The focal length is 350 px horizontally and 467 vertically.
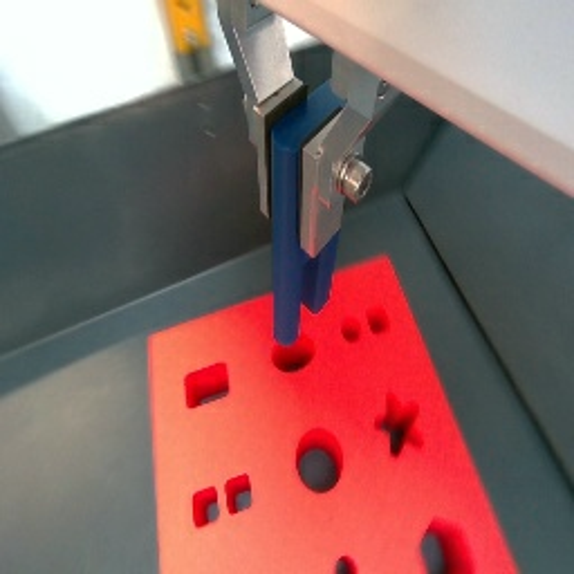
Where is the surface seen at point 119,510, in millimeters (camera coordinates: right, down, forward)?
(-137, 143, 296)

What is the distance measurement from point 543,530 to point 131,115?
424mm

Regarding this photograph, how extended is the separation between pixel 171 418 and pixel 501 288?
0.316 meters

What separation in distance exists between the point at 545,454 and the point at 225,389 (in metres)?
0.288

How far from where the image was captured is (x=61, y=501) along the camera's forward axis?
0.986ft

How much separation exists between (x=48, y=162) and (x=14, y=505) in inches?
8.77

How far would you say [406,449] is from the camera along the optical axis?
0.858ft

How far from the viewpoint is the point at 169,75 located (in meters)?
0.350

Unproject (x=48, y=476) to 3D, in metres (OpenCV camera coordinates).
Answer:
(-0.208, 0.127, 0.309)

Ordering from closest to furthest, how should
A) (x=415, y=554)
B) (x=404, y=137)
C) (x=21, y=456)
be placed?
1. (x=415, y=554)
2. (x=21, y=456)
3. (x=404, y=137)

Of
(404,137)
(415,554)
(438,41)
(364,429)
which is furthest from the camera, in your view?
(404,137)

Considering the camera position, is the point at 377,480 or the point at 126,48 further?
the point at 126,48

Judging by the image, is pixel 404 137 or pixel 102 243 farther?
pixel 404 137

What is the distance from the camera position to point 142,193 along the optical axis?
1.076 ft

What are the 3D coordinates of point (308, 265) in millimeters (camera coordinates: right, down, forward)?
(14, -8, 182)

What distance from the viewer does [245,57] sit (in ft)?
0.373

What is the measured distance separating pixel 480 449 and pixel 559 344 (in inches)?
3.75

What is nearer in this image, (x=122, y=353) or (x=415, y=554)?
(x=415, y=554)

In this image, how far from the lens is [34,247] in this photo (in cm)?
31.2

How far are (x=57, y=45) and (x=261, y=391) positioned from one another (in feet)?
0.983

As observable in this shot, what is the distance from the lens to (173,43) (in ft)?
1.061

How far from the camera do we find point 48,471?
0.311m

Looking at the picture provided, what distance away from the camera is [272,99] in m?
0.123
